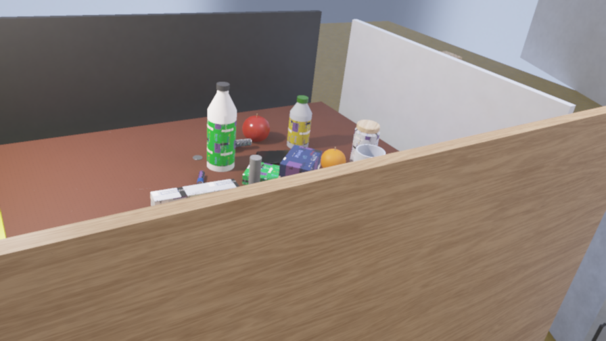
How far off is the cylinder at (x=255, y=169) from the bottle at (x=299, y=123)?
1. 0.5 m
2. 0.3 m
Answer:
2
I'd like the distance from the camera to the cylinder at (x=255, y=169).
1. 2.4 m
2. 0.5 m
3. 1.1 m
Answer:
3
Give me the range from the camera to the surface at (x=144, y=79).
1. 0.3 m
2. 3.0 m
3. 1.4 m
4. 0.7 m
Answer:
3
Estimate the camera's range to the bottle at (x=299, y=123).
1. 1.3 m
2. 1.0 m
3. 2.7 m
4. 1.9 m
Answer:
1
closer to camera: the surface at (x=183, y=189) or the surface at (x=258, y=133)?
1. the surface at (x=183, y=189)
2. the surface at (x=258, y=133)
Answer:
1
